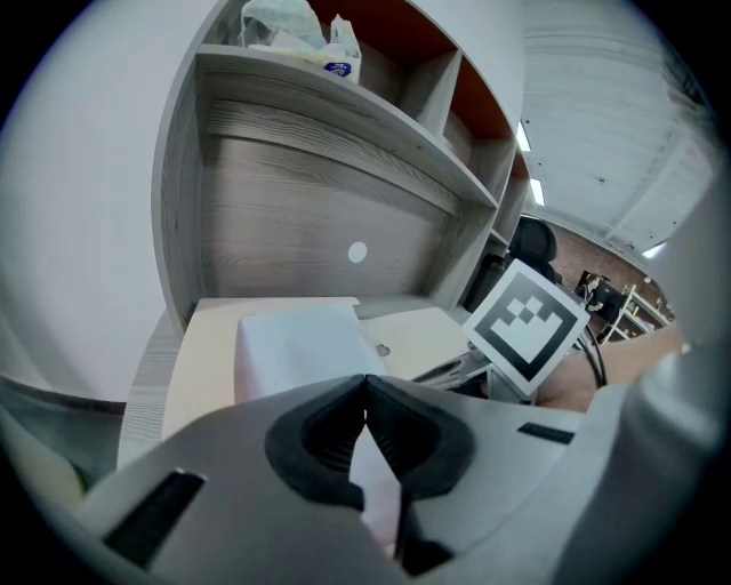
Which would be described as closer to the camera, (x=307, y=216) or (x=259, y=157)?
(x=259, y=157)

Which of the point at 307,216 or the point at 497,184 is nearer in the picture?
the point at 307,216

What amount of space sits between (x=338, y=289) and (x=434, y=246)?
331 mm

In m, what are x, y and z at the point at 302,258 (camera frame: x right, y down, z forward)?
(-0.124, -0.067, 0.323)

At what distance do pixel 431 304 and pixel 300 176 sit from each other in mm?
483

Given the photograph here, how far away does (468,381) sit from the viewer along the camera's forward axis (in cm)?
10.6

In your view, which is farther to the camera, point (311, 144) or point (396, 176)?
point (396, 176)

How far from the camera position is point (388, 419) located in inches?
3.03

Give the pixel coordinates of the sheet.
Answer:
(300, 350)

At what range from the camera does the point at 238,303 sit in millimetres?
200

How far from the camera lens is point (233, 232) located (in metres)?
0.234

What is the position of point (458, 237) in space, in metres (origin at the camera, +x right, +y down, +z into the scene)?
(0.282, -0.169, 0.470)

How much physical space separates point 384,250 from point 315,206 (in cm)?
19.9

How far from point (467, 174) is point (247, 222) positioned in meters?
0.397

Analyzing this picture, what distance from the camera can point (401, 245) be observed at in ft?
1.442

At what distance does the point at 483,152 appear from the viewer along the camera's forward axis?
36.3 cm

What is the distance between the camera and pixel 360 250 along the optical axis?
0.384m

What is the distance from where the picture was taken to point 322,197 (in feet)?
0.926

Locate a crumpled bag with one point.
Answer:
[286, 25]
